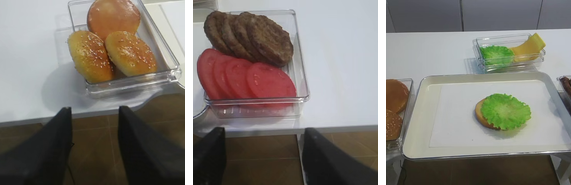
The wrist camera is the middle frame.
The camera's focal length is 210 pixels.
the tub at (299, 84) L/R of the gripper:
Right.
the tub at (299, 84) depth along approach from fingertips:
21 cm.
